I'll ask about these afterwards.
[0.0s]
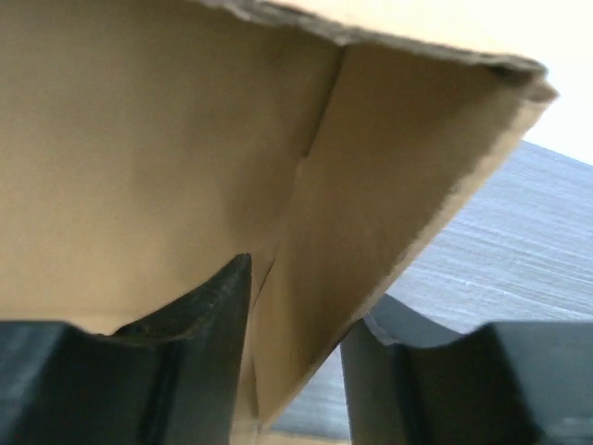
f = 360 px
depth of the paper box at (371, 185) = 9.5 centimetres.
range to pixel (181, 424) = 6.8 centimetres.
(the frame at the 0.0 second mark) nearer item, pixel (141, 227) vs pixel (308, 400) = Pixel (141, 227).
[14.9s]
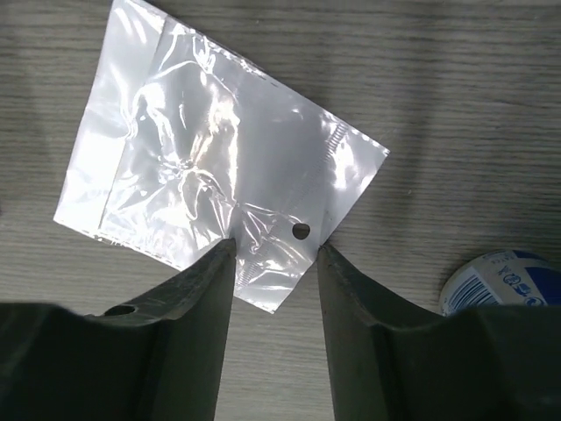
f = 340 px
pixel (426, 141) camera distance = 13.0 centimetres.
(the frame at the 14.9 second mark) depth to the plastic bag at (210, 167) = 13.6 centimetres.
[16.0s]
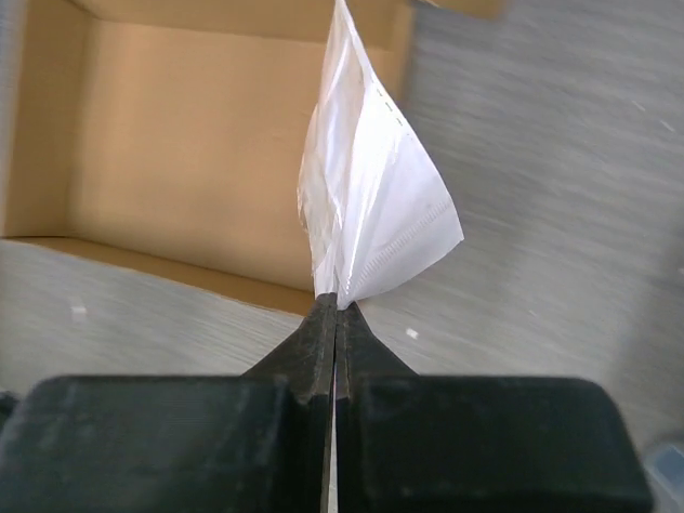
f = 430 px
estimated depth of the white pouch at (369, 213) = 12.2 centimetres.
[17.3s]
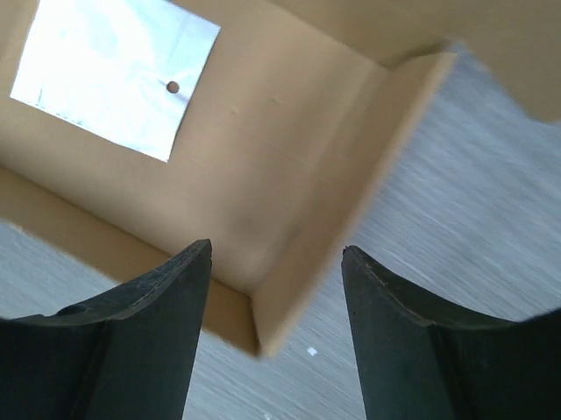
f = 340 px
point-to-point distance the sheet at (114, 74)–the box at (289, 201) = 13.9 centimetres.
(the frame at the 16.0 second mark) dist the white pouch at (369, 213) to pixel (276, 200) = 20.0 centimetres.
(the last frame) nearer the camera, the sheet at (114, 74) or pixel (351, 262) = Pixel (351, 262).
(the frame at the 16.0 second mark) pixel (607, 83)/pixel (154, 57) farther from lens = Pixel (154, 57).
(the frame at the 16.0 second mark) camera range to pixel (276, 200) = 31.1 centimetres.
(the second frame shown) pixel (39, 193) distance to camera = 14.6 centimetres.
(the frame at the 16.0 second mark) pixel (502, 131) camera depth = 27.6 centimetres.
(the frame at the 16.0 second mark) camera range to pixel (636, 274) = 26.3 centimetres.
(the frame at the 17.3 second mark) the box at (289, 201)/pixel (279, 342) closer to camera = Pixel (279, 342).
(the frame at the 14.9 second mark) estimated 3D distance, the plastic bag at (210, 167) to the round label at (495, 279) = 11.8 centimetres.
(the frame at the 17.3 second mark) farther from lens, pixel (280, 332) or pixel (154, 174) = Pixel (154, 174).
